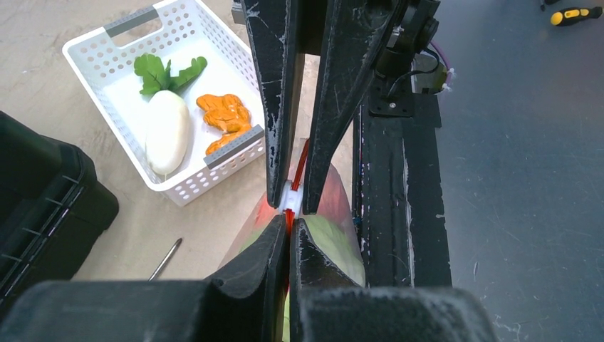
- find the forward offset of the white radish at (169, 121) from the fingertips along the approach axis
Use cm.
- 24.7 cm
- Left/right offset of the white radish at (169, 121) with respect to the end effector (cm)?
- left: 17.8 cm
